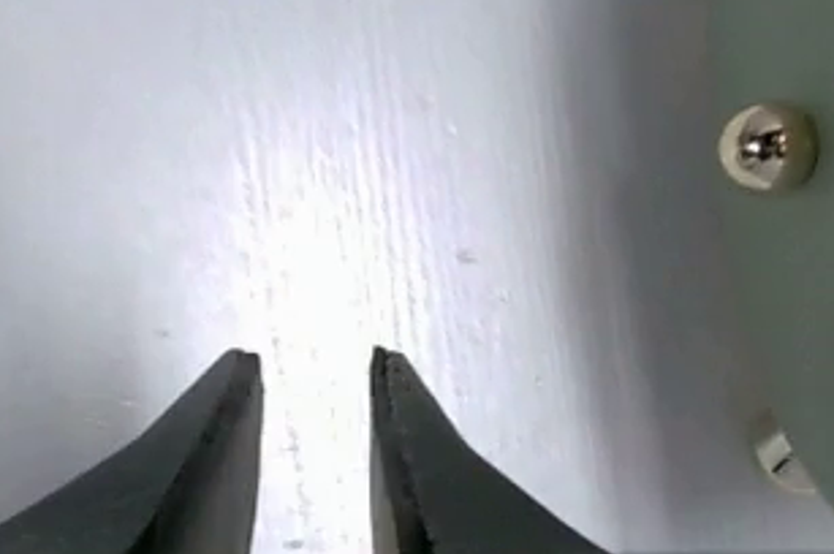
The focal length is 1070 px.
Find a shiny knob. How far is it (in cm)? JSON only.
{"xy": [767, 137], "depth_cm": 24.2}
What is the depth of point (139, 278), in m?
0.270
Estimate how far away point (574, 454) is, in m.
0.291
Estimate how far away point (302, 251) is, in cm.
28.0
